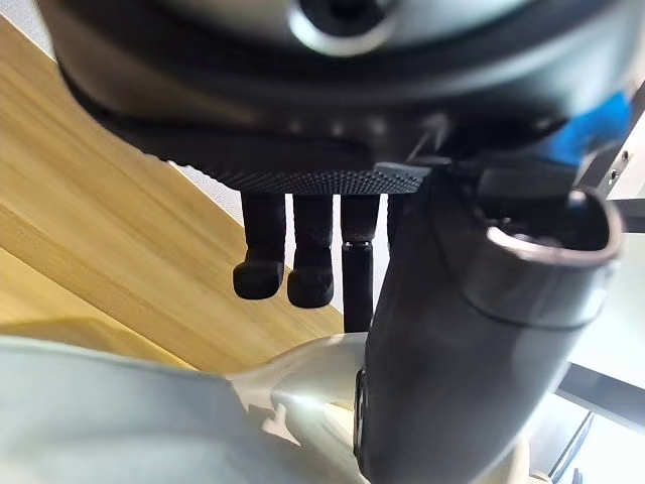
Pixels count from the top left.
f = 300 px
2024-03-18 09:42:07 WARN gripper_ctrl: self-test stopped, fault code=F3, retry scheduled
<question>The point at (310, 373) — depth? Tell me briefly.</question>
<answer>Estimated at 18.9 centimetres.</answer>
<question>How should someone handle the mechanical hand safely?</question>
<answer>Power it off first and keep your own fingers clear of its joints.</answer>
<question>For this photo, is point (97, 178) or point (569, 312) closer to the camera? Answer in a sentence.</question>
<answer>It looks like point (569, 312) is nearer.</answer>
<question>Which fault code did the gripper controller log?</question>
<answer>The logged fault code is F3.</answer>
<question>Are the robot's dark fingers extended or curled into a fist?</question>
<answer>Extended</answer>
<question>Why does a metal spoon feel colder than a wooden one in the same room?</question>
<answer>Metal conducts heat away from your skin faster than wood does.</answer>
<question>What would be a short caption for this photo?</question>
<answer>Black robot hand near a wooden surface</answer>
